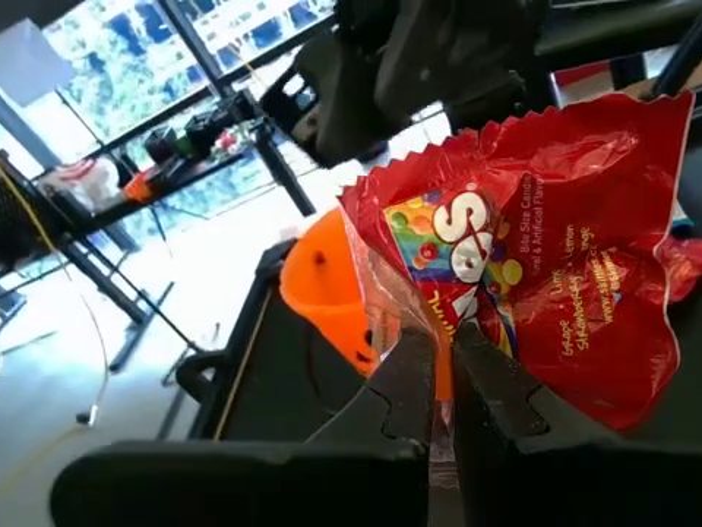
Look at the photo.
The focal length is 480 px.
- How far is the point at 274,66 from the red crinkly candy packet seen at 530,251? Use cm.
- 354cm
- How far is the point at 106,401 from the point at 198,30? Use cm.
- 240cm
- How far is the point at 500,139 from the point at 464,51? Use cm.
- 8cm
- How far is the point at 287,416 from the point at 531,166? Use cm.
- 42cm
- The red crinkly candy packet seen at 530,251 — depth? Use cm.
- 11cm
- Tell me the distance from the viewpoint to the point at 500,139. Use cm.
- 11cm
